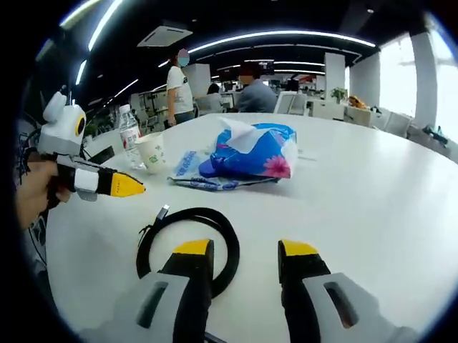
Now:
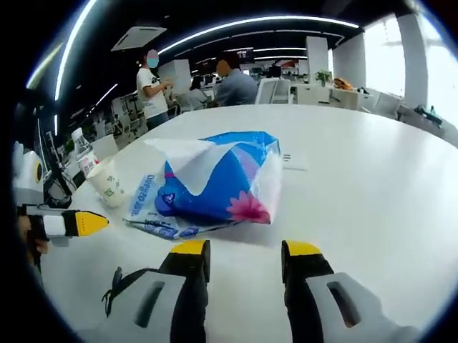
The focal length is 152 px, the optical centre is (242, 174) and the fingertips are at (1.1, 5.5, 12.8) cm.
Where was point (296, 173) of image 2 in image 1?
[308, 162]
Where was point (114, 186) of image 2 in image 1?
[159, 154]
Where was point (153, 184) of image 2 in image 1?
[196, 157]
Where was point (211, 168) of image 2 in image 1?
[256, 139]
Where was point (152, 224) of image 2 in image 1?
[197, 181]
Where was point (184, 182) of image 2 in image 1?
[235, 147]
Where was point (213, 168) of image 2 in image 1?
[258, 139]
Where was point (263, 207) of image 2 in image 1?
[287, 164]
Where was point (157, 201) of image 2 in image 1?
[202, 166]
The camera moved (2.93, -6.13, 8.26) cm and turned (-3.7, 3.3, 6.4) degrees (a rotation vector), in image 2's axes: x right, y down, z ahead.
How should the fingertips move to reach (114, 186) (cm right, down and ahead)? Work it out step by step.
Same point in image 1: (159, 154)
Lens distortion: too large to triangulate
Depth ≈ 20.5 cm
Right of the camera ≈ -23.5 cm
Down from the camera ≈ 2.2 cm
Offset = (right, down, depth) − fingertips = (-23.5, 2.2, 20.5) − (1.1, 5.5, 12.8) = (-24.6, -3.3, 7.7) cm
If I closed now, would that point be between the fingertips? no
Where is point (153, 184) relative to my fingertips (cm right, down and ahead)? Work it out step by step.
Same point in image 1: (196, 157)
Lens distortion: large, but it has little effect on this depth
Corrected for the turn = (196, 157) rotated by (3.7, -3.3, -6.4) degrees = (184, 152)
Parallax in y = 152 − 184 = -32 px
Pixels from centre = 152 − 174 = -22 px
Depth = (focal length × move down − pixels from centre × move ahead) ÷ parallax = (152 × (-6.13) − (-22) × 8.26) ÷ (-32) = (-931.76 − (-181.72)) ÷ (-32) = -750.04 ÷ (-32) = 23.4 cm
Right of the camera ≈ -15.7 cm
Down from the camera ≈ 1.7 cm
Offset = (right, down, depth) − fingertips = (-15.7, 1.7, 23.4) − (1.1, 5.5, 12.8) = (-16.8, -3.8, 10.6) cm
If I closed now, would that point be between the fingertips? no
